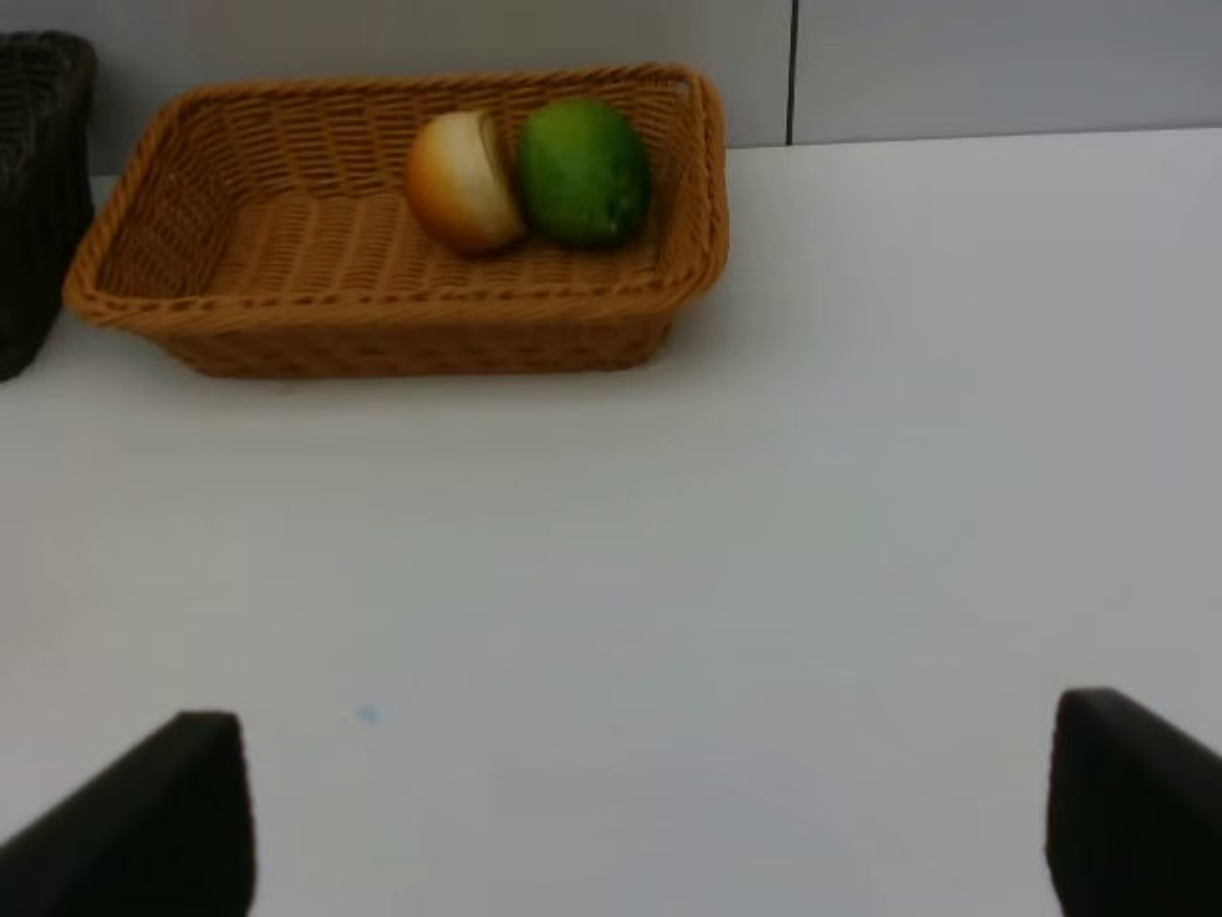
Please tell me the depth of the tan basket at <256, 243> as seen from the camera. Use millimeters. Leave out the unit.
609
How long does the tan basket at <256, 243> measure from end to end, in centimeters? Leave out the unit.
29.1
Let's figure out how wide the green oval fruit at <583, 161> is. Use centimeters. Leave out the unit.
6.3
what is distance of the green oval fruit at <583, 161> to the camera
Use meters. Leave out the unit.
0.547
